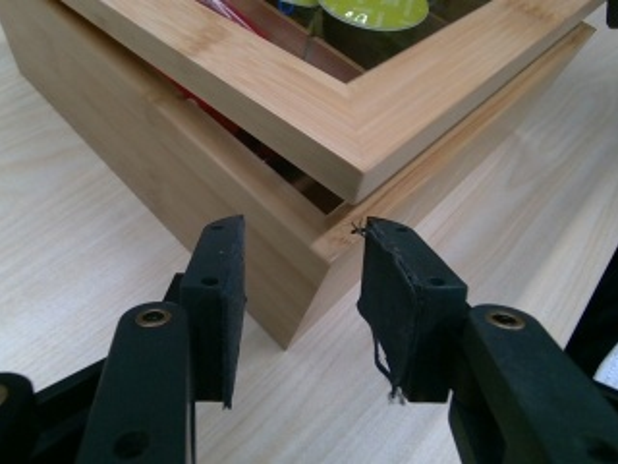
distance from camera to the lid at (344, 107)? 10.2 cm
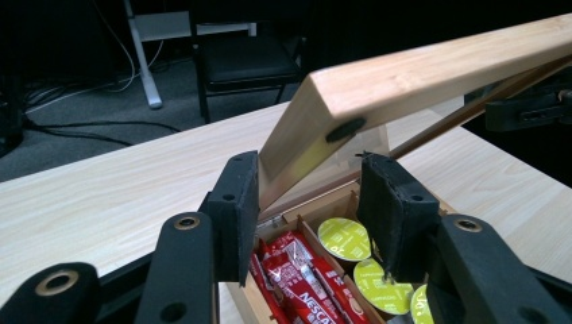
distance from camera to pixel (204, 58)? 123.9 cm
